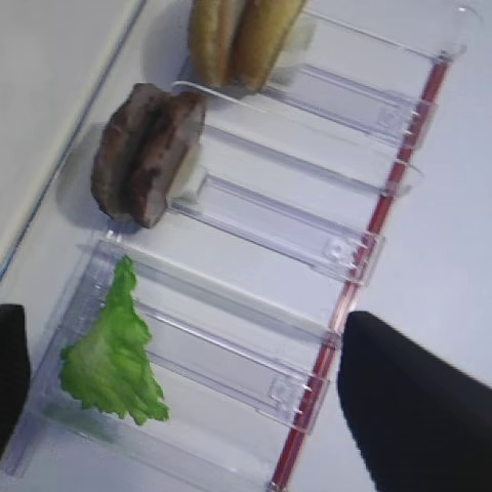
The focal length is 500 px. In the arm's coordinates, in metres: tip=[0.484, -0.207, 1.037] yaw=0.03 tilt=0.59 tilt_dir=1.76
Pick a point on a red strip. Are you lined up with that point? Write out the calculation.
Red strip: pixel (349, 294)
Spot straight below the gripper: (221, 333)
Offset right in the picture ≈ 0.090 m
Offset up in the picture ≈ 0.027 m
Picture right, in the arm's axes = (cos(yaw), sin(yaw)) = (cos(0.03), sin(0.03)) = (1.000, 0.030)
Picture up, in the arm's axes = (-sin(yaw), cos(yaw)) = (-0.030, 1.000)
Move = offset right · picture right + offset up · picture up = 0.090 · (1.000, 0.030) + 0.027 · (-0.030, 1.000) = (0.089, 0.030) m
New position = tip + move = (0.484, -0.207) + (0.089, 0.030) = (0.573, -0.177) m
Length of the move = √(0.089² + 0.030²) = 0.094 m
Lined up (within 0.02 m)? 0.094 ≥ 0.02, so no
